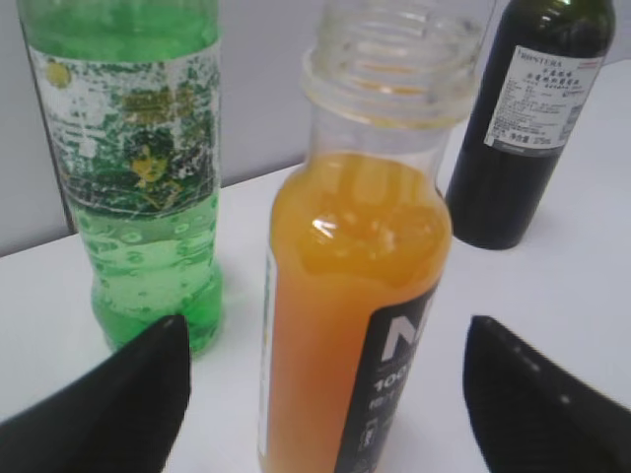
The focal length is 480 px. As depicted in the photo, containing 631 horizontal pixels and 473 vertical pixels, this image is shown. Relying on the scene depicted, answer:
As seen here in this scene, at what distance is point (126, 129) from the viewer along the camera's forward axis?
6.20 inches

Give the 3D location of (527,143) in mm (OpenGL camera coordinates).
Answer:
(124, 47, -289)

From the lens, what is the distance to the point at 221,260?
287 millimetres

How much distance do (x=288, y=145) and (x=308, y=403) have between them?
0.272m

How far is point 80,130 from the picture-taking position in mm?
157

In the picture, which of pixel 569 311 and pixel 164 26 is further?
pixel 569 311

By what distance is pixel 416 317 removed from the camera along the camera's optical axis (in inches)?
5.08

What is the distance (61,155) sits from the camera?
0.552 ft

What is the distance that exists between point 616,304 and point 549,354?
7.6 centimetres

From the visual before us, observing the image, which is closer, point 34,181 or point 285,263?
point 285,263

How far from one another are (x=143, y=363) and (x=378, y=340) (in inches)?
2.34

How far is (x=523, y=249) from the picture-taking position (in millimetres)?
339

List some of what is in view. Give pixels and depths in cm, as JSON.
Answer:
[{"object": "bottle", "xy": [350, 297], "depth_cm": 11.7}]

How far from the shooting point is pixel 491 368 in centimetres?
10.3

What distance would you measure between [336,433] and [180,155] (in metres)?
0.107

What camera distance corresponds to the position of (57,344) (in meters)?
0.220

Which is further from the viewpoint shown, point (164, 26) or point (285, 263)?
point (164, 26)

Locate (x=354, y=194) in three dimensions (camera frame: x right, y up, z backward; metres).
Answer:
(0.008, 0.007, -0.112)
